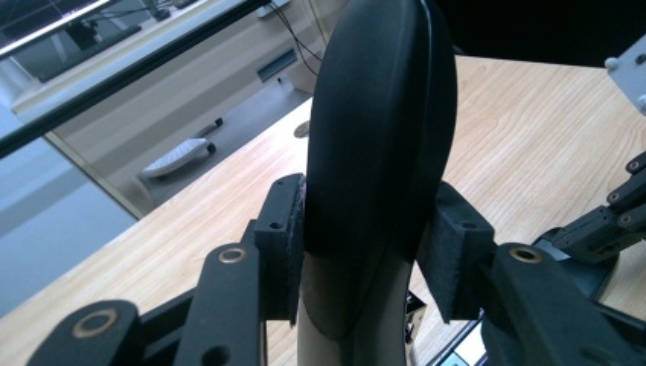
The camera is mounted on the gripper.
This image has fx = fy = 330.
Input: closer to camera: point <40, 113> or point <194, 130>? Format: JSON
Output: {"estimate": "point <40, 113>"}
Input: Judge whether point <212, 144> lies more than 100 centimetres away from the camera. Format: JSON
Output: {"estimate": true}
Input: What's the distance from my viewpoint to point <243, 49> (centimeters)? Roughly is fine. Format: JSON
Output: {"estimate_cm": 145}
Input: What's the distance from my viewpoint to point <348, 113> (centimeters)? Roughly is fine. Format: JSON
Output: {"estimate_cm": 8}
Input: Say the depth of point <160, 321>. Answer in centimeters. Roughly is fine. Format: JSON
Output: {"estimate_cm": 6}
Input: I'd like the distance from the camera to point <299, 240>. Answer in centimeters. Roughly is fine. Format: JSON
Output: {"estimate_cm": 9}
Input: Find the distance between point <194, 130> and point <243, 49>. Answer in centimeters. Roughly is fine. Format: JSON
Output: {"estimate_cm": 42}
